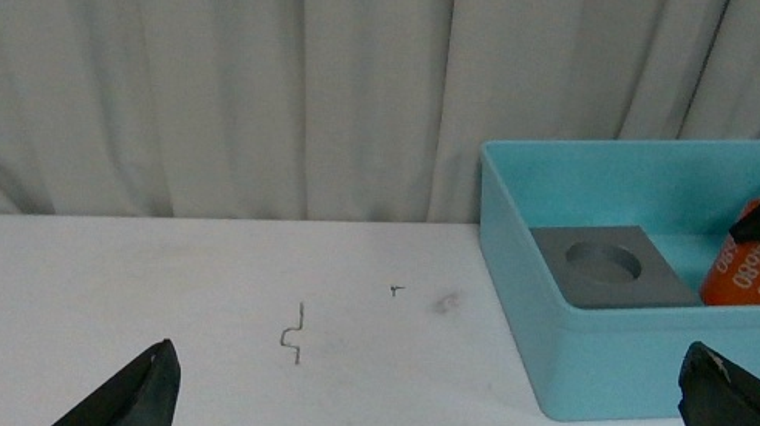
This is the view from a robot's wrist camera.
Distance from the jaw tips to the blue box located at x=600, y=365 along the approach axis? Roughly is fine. 0.20 m
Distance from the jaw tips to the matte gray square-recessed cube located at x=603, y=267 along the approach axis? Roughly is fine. 0.28 m
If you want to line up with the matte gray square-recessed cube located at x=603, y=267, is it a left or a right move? right
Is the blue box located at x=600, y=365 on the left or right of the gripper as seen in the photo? right
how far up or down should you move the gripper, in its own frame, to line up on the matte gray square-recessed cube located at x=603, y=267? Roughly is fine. down by 0.18 m
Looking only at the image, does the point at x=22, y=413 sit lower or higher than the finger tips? lower
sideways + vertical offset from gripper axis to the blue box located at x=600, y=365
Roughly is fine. right by 0.14 m / down by 0.19 m
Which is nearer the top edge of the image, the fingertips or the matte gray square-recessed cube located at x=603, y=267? the matte gray square-recessed cube located at x=603, y=267
